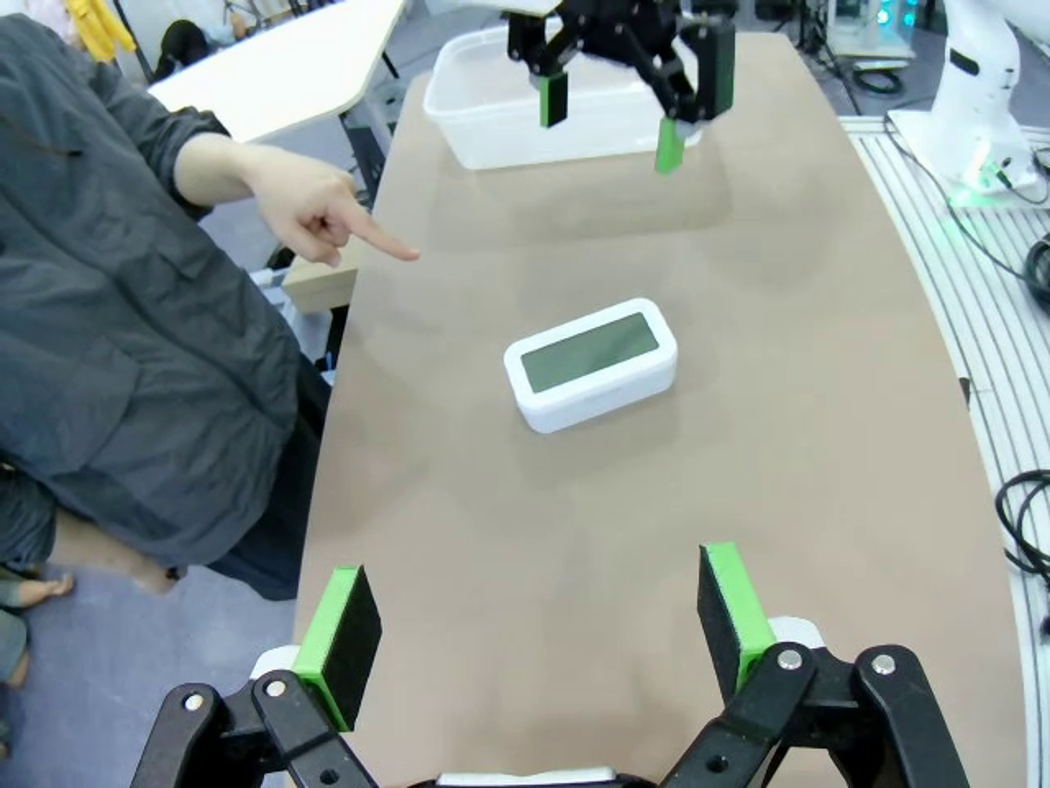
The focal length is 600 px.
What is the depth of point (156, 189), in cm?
48.1
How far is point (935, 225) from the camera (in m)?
0.68
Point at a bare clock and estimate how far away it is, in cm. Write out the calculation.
Location: (591, 360)
Opposite edges: (515, 394), (671, 335)
Size in the image = √((671 − 515)² + (394 − 335)²) = 167 px
Real size ≈ 13.5 cm
Depth = focal length × real size ÷ size in the image = 600 × 13.5 ÷ 167 = 48.5 cm
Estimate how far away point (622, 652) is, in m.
0.41
